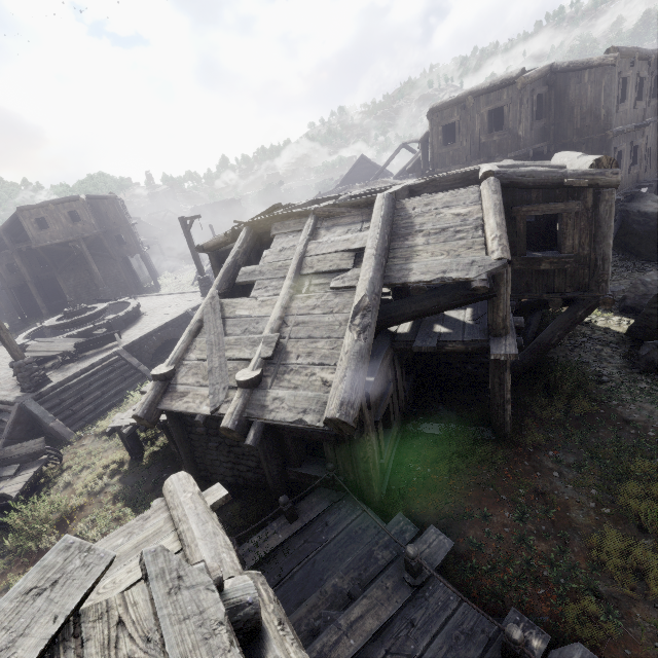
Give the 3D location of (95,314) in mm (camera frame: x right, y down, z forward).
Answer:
(-12775, -814, 17969)

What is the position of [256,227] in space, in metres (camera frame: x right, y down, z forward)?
(-2.30, -3.21, 10.42)

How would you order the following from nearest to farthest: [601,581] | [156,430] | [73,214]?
[601,581], [156,430], [73,214]

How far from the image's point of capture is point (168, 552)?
8.05 ft

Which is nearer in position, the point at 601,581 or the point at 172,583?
the point at 172,583

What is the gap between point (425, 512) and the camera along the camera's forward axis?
22.0 ft

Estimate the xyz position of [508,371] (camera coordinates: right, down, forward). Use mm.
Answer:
(3949, 939, 7242)

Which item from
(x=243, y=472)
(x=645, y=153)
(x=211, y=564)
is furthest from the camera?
(x=645, y=153)

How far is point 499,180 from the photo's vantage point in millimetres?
7410

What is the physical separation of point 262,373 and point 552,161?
11.1 m

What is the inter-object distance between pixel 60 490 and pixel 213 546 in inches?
371

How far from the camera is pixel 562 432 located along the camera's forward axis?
7750mm

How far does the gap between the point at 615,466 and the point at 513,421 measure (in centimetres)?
212

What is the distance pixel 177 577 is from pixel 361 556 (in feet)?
15.1

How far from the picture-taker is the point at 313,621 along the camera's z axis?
5.17 m

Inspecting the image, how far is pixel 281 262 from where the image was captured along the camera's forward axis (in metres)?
8.76

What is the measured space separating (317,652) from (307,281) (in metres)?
6.61

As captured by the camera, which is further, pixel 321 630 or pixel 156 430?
pixel 156 430

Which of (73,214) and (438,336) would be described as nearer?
(438,336)

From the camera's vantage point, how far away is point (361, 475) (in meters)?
6.57

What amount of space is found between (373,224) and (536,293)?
4563 mm

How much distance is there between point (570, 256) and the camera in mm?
7727

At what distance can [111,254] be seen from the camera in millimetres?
30922
